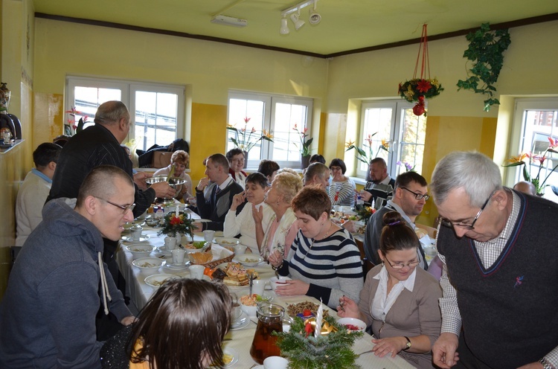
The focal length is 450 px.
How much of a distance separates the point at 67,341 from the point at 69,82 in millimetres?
5664

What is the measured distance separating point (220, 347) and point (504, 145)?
509 cm

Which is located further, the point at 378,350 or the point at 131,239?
the point at 131,239

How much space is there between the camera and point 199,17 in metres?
5.60

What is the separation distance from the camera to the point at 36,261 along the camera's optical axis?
1.60 meters

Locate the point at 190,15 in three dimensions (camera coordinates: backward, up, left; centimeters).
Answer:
(-550, 208, 108)

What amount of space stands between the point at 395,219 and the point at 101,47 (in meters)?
5.29

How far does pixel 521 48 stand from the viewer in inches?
193

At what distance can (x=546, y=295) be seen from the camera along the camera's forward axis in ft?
5.35

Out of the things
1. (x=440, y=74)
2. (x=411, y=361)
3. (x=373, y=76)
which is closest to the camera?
(x=411, y=361)

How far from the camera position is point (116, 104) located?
10.5 ft

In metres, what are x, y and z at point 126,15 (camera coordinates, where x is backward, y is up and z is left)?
(-5.69, 2.15, 1.94)

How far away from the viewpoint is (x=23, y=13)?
4.20 metres

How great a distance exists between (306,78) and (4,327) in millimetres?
6732

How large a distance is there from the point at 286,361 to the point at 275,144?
6.48 metres

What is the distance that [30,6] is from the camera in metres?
5.10

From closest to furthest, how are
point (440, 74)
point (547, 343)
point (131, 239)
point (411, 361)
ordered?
point (547, 343)
point (411, 361)
point (131, 239)
point (440, 74)

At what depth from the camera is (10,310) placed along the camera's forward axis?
5.41ft

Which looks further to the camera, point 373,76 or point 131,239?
point 373,76

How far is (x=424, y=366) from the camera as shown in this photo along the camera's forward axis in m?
2.10

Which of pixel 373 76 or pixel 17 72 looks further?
pixel 373 76

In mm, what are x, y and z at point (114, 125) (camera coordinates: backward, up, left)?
(-3201, 423, 1174)

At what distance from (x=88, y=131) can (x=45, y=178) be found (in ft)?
3.50
